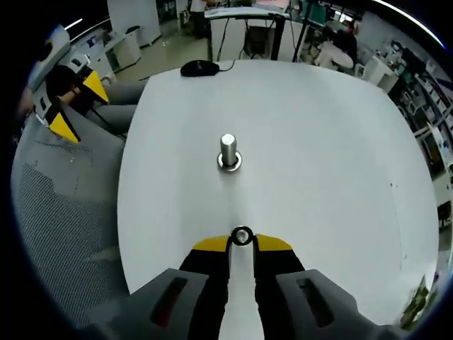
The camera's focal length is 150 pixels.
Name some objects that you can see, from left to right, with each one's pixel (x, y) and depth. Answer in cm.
black computer mouse: [194, 68]; 32.1 cm
silver metal bolt: [229, 159]; 19.7 cm
silver metal bolt: [242, 236]; 12.5 cm

